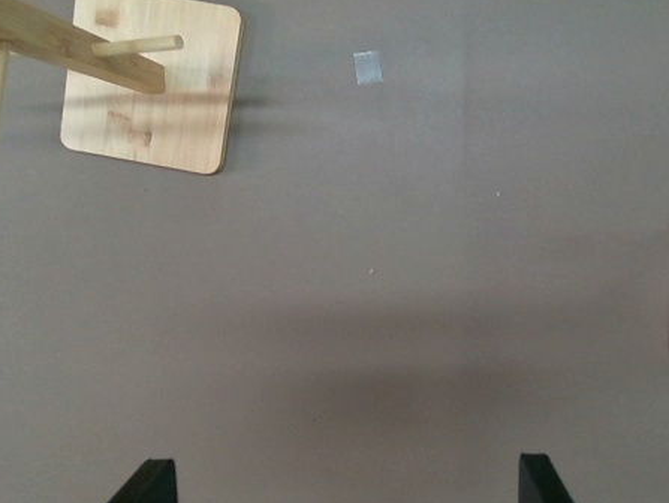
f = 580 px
> Does pixel (412, 309) sit beyond the 30 cm mark from the camera? (Y/N)
Y
> Find the depth of pixel (482, 425). Round it.
about 58 cm
> Along the viewing direction, how far away is pixel (617, 72)? Round it.
about 52 cm
> Less than 130 cm between the lens and pixel (217, 315)? (Y/N)
Y
> What is the distance between the camera and pixel (651, 26)? Round it.
about 51 cm
> How much distance separates the camera from pixel (24, 151)? Round it.
about 61 cm
> Check whether the distance from the camera to pixel (389, 5) is below 90 cm. (Y/N)
Y
